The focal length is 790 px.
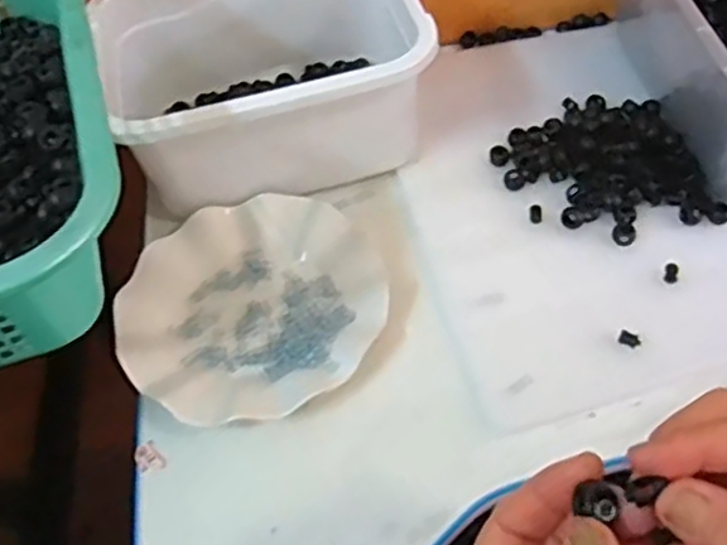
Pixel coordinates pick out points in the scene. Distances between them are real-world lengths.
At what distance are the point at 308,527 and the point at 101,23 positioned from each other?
0.402 m

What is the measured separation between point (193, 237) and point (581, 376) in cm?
30.1

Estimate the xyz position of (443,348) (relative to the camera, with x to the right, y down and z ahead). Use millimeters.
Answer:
(57, 51, 544)

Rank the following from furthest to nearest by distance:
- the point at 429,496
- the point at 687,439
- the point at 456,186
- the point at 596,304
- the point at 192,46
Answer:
the point at 192,46 → the point at 456,186 → the point at 596,304 → the point at 429,496 → the point at 687,439

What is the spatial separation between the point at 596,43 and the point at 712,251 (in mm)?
272

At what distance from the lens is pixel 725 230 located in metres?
0.573

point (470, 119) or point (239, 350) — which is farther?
point (470, 119)

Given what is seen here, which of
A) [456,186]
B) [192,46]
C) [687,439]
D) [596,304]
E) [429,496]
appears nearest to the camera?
[687,439]

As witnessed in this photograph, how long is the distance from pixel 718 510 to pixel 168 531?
1.088 ft

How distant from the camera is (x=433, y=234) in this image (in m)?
0.606

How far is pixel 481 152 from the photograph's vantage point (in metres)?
0.648

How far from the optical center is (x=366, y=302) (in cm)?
56.4

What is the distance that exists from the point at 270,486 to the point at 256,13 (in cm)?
40.0

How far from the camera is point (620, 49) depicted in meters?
0.721

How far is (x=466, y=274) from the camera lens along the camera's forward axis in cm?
57.8

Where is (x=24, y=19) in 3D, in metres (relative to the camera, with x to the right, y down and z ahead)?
(-0.262, -0.200, 0.633)

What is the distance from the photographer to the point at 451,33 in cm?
73.7

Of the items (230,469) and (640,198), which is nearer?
(230,469)

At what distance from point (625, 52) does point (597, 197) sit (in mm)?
200

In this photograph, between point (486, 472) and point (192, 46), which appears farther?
point (192, 46)

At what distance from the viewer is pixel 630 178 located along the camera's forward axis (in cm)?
60.1

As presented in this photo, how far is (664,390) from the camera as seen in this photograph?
0.519 meters

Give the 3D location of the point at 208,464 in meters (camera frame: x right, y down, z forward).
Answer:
(-0.094, 0.118, 0.517)
